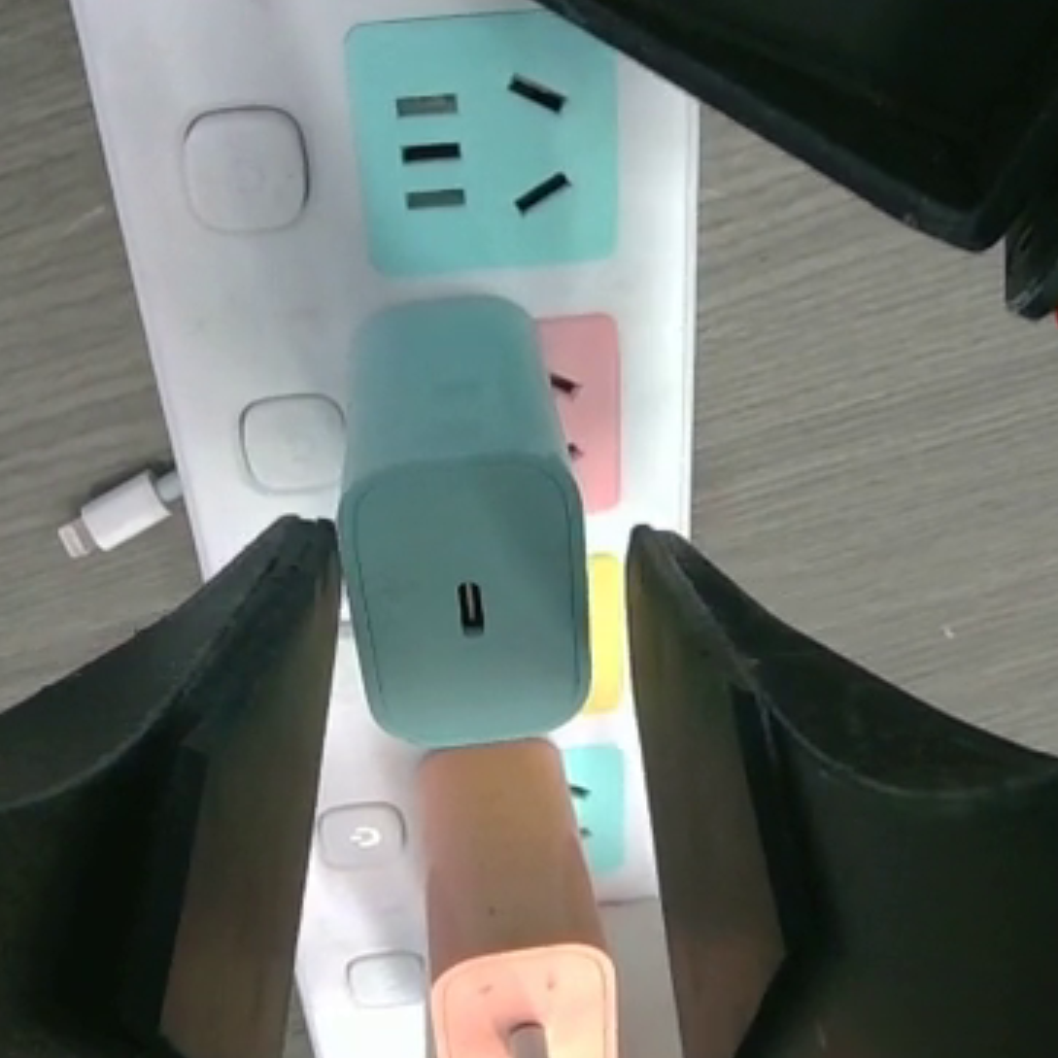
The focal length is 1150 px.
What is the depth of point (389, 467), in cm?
12.3
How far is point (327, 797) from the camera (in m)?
0.202
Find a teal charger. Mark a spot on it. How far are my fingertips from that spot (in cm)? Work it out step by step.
Where the fingertips would meet: pixel (478, 546), depth ≈ 14.9 cm
Teal charger: pixel (459, 502), depth ≈ 12.5 cm
Ahead = object depth - fingertip depth = 12.5 - 14.9 = -2.4 cm
Right of the fingertips ≈ -0.2 cm
Down from the fingertips ≈ -0.8 cm
Straight-line distance = √(ahead² + right² + down²) = √((-2.4)² + (-0.2)² + (-0.8)²) = 2.5 cm
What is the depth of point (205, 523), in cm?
17.4
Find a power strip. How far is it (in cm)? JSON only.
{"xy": [348, 129], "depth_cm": 14.7}
